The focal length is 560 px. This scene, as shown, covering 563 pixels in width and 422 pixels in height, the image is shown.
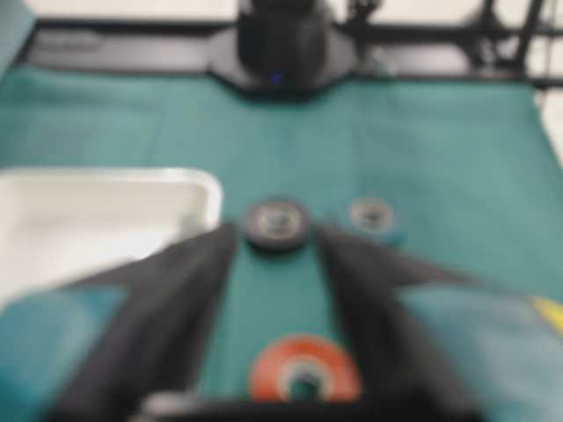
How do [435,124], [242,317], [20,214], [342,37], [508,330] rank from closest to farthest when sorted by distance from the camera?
[508,330] < [242,317] < [20,214] < [435,124] < [342,37]

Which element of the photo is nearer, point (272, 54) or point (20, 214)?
point (20, 214)

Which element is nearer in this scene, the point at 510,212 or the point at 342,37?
the point at 510,212

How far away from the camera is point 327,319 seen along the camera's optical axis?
461 mm

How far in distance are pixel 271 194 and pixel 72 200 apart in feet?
0.65

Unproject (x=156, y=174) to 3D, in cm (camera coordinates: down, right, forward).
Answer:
(-3.1, -11.2, 53.4)

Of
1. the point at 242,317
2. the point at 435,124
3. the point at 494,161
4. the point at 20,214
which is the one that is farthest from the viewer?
the point at 435,124

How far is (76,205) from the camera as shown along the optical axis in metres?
0.54

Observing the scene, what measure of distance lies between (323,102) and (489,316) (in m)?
0.65

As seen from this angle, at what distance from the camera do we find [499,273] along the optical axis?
110mm

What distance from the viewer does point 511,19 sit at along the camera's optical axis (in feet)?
2.91

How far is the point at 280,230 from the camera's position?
1.716 feet

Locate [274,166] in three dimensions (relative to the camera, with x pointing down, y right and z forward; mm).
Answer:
(-44, 1, 619)

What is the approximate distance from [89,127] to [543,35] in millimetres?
644

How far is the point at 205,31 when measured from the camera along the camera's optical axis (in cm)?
86.2

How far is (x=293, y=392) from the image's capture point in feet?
1.34

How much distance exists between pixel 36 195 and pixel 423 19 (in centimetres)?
65.3

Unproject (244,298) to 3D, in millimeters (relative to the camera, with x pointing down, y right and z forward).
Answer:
(78, -24, 476)

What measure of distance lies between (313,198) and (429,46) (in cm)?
39.7

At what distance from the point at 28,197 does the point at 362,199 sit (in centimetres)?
32.5

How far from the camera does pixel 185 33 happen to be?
0.86 metres

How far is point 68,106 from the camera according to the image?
2.317 ft

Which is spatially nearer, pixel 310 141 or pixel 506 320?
pixel 506 320
